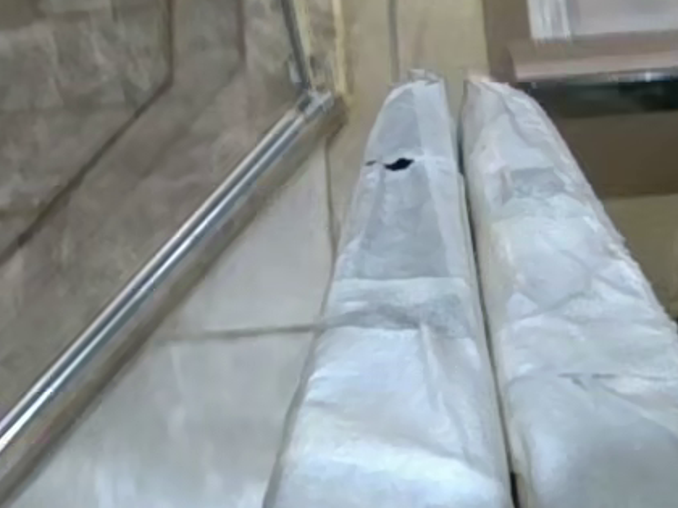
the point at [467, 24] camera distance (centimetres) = 79.3
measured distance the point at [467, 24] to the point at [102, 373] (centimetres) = 37.2
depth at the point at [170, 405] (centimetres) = 74.1
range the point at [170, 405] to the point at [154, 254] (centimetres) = 10.6
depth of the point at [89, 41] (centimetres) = 78.0
